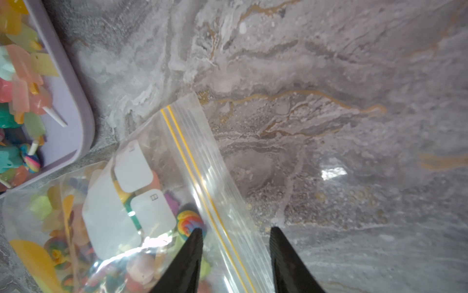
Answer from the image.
**What left-right shift would put the TCP in line with the ziploc bag at (98, 231), in cm? Digits only. Use signs: + is left.**
8.4

